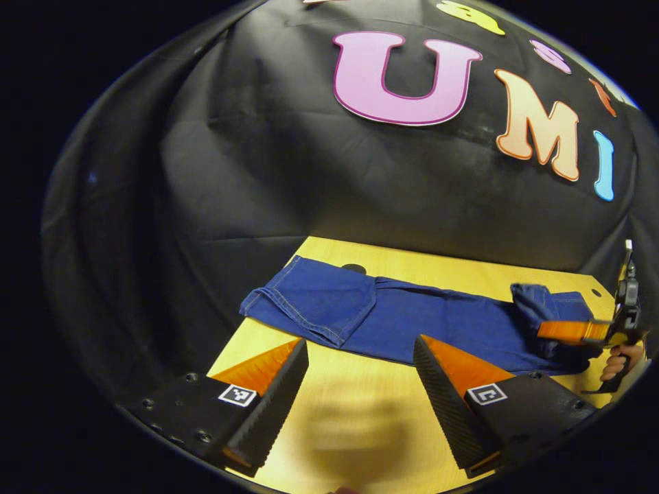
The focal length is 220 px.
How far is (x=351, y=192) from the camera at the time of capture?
48.0 centimetres

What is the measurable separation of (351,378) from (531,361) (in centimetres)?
29.2

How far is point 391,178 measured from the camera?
1.454 ft

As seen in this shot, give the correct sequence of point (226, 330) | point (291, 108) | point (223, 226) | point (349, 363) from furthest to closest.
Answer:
1. point (226, 330)
2. point (223, 226)
3. point (291, 108)
4. point (349, 363)

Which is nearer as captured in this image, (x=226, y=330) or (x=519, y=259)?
(x=519, y=259)

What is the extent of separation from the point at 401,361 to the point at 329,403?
0.379 feet

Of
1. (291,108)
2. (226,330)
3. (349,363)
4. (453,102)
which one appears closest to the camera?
(349,363)

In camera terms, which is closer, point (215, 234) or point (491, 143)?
point (491, 143)

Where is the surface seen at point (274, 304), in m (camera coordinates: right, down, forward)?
(-0.092, 0.105, 0.337)

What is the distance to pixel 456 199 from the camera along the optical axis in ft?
1.408

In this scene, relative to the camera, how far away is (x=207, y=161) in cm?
46.9

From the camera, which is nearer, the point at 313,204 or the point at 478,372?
the point at 478,372

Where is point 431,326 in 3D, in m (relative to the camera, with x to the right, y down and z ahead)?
(0.160, 0.146, 0.304)

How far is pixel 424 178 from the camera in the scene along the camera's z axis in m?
0.425

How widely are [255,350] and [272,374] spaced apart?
19.3cm

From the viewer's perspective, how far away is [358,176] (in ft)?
1.502

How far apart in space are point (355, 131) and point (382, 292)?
0.378 metres

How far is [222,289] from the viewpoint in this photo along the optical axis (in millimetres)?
626

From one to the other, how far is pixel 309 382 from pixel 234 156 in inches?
21.59

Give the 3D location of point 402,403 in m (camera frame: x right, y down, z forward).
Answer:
(0.077, 0.211, 0.186)

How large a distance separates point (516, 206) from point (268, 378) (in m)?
0.607

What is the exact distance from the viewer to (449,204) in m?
0.440

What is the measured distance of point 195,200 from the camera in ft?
1.672
